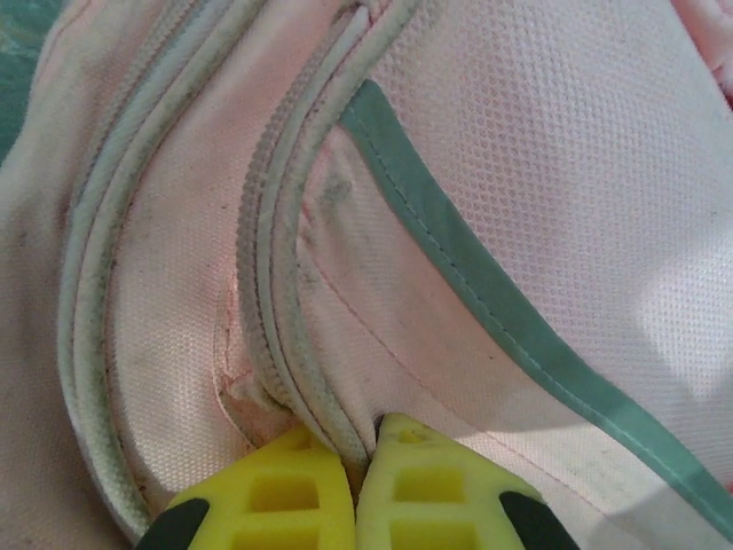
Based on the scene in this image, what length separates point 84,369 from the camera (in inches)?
3.02

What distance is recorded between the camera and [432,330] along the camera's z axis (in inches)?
3.48

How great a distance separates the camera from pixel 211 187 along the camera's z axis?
0.076m

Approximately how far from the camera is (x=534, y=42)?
0.078 m

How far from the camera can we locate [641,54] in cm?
8.7

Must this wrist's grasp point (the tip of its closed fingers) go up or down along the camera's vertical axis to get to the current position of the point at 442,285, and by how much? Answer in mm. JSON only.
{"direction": "up", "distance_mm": 33}

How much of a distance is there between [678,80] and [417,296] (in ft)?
0.231

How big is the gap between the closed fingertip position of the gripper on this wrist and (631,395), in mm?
61

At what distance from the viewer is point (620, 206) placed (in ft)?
0.303

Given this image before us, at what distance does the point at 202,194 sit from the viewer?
76 mm

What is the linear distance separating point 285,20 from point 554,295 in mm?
71

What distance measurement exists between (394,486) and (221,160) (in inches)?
2.34

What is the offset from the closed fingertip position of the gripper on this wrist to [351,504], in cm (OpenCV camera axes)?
(-0.3, -0.3, -3.2)

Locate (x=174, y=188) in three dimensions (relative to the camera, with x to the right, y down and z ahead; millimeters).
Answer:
(-31, -15, 76)

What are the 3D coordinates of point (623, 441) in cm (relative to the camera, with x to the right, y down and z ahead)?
(6.0, 3.8, 10.3)

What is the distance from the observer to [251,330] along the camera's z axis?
3.07 inches

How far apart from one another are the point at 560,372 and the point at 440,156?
52mm

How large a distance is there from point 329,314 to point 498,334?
0.114ft

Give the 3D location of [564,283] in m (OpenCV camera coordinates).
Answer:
(0.041, 0.002, 0.091)

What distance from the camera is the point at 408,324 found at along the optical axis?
0.087 meters

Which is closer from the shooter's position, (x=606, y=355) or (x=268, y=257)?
(x=268, y=257)

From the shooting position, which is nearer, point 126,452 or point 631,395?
point 126,452

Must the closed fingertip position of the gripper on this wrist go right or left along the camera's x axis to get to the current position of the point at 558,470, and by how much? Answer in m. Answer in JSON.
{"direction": "right", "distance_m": 0.044}

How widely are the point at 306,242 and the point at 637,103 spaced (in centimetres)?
7.1

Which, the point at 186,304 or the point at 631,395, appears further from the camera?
the point at 631,395
